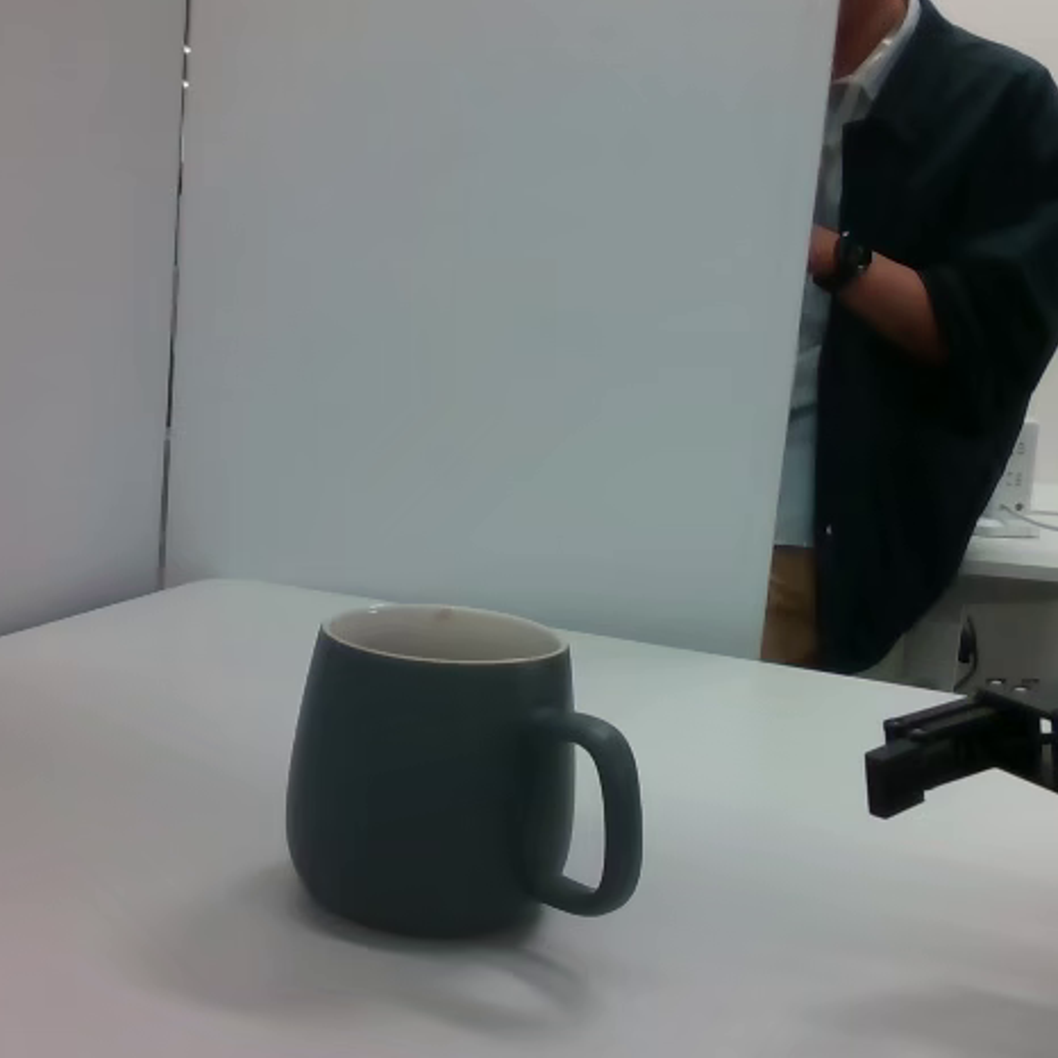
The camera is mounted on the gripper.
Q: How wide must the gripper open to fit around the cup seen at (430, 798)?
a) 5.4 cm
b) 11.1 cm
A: b
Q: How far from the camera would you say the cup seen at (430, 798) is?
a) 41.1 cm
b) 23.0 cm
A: a
